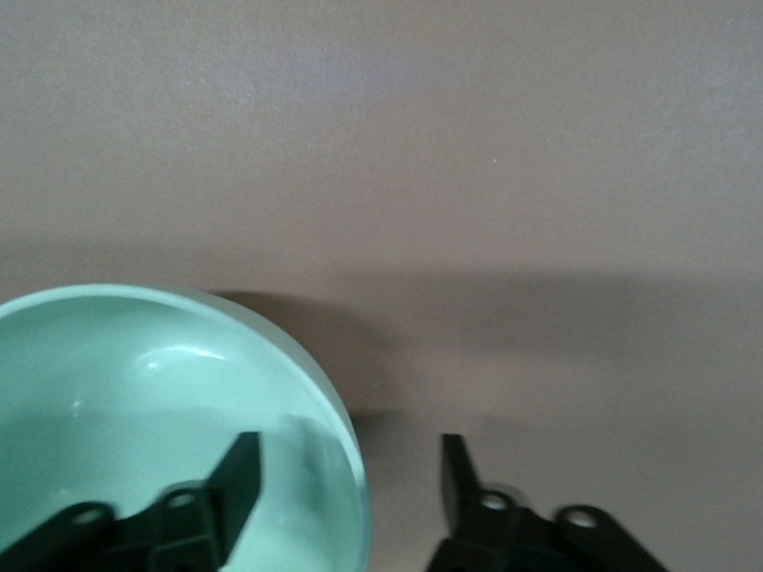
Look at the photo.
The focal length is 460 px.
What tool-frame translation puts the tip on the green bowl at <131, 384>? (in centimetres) Left by 8.4 cm, up by 2.2 cm and forward by 1.3 cm.
